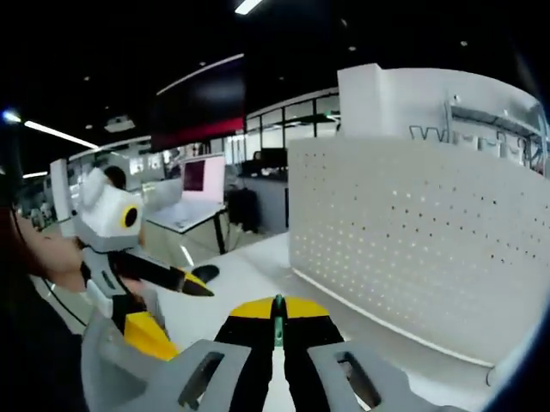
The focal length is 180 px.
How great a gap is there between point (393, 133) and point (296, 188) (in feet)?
8.293

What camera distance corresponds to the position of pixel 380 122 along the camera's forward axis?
202.0 centimetres

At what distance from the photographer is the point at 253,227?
9.221 feet

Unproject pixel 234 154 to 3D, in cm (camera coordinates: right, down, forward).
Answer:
(-151.1, -201.0, 591.6)

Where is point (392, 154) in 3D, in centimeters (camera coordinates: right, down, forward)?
(18.1, -9.2, 23.8)

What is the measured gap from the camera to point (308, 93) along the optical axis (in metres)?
3.512

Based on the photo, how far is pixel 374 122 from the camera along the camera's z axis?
2.084 m

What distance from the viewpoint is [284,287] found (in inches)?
17.96

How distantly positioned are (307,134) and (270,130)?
1.392 m

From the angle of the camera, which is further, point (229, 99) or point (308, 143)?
point (229, 99)

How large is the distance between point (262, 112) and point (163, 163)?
3274 millimetres

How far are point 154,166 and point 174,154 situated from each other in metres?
0.874

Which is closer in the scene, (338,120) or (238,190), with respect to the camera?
(238,190)

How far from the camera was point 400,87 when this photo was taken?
5.605ft

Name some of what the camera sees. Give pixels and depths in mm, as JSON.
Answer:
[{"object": "plate", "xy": [430, 232], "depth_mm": 210}]

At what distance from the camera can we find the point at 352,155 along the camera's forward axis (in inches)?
11.77

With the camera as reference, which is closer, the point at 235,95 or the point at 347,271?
the point at 347,271

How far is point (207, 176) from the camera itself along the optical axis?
80.3cm
